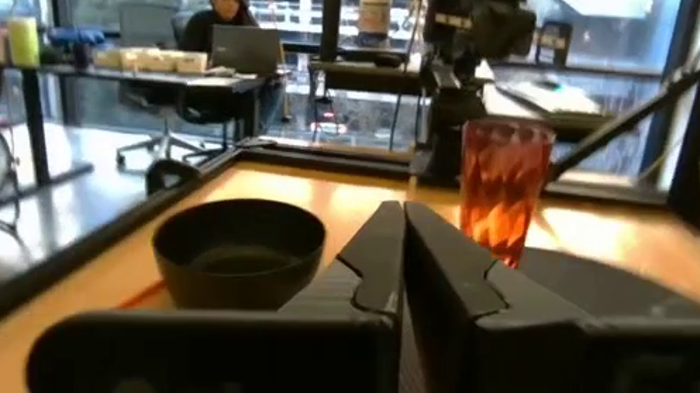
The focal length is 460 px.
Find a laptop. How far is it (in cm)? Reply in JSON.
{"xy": [247, 45], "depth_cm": 240.2}
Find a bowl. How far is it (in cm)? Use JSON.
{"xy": [237, 245], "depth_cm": 49.0}
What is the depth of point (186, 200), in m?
0.64
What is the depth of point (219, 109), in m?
2.49
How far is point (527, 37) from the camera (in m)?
0.51
